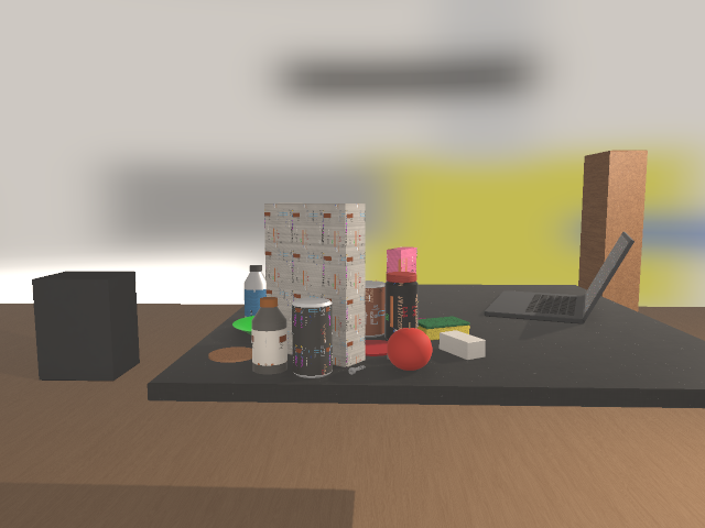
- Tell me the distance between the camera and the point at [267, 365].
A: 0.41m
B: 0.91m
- B
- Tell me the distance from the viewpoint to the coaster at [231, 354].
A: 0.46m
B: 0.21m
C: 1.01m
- C
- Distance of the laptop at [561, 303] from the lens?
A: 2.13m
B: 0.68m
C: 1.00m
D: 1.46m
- D
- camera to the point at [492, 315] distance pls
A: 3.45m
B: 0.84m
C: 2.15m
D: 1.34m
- D
